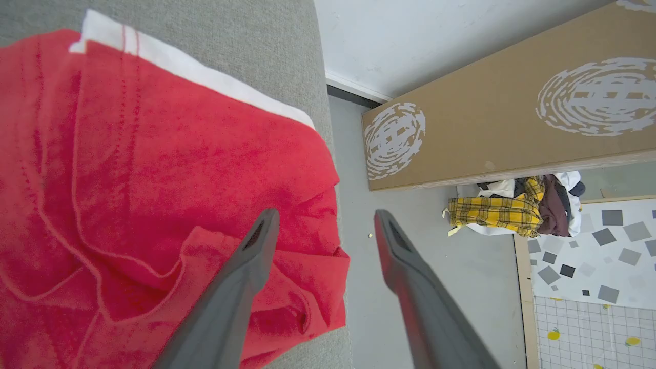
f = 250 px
pixel (x=531, y=18) camera distance = 48.9 cm
distance from pixel (x=518, y=287) to the brown cardboard panel at (x=512, y=103) = 129.5 cm
lens-to-brown cardboard panel at (x=512, y=103) distance = 50.4 cm
distance from camera to pixel (x=471, y=17) = 48.4 cm
closest between pixel (x=553, y=226) and pixel (x=518, y=287) = Pixel (x=553, y=226)
